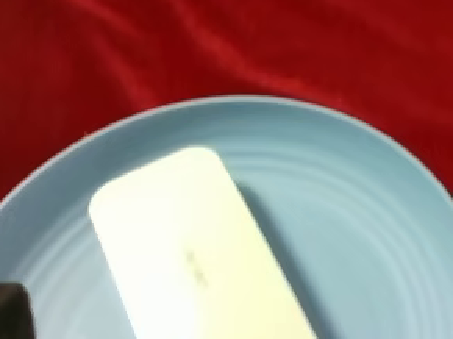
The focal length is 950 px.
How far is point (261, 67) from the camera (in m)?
0.488
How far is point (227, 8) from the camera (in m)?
0.516
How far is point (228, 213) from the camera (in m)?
0.406
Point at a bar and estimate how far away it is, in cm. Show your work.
Position in the image: (205, 292)
Edges: (135, 331), (276, 261)
Apparent size = sqrt((276 - 135)**2 + (331 - 261)**2) = 157 px
Real size ~ 6.1 cm
Distance = focal length * real size / apparent size = 950 * 6.1 / 157 = 36.9 cm
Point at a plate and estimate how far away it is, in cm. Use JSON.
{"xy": [413, 239], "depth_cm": 40.8}
